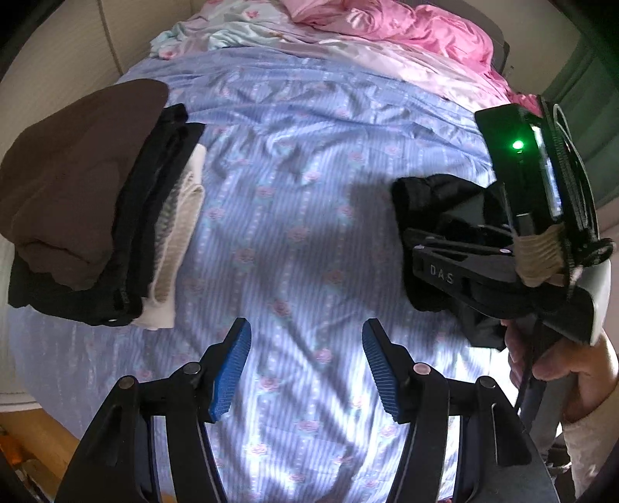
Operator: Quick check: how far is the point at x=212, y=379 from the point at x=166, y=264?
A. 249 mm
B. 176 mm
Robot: B
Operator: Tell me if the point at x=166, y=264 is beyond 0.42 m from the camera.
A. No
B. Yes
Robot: A
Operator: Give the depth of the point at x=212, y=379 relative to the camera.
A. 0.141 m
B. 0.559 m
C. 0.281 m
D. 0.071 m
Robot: D
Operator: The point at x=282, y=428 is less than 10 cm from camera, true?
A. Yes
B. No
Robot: B
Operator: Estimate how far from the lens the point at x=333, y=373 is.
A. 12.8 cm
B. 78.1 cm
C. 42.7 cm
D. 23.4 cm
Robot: D
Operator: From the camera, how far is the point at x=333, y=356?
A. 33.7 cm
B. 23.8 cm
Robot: B
